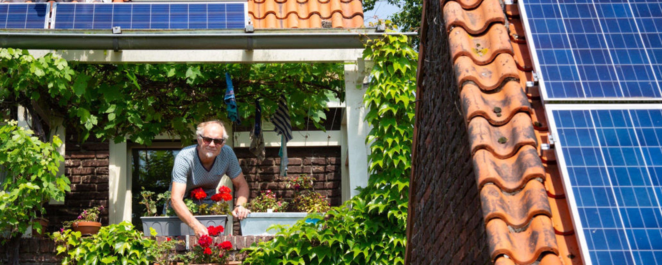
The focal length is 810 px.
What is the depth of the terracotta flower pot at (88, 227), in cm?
936.7
